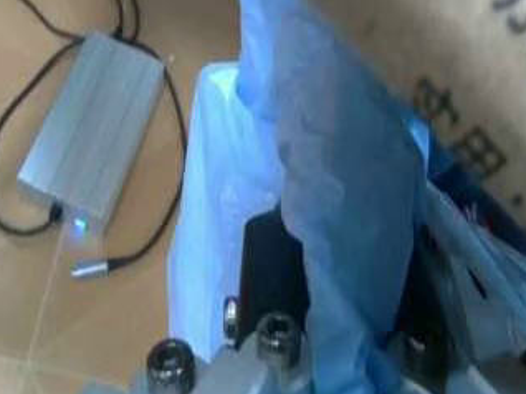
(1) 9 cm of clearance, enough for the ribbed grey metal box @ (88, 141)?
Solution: No.
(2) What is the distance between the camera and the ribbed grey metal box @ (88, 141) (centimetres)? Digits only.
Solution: 82.5
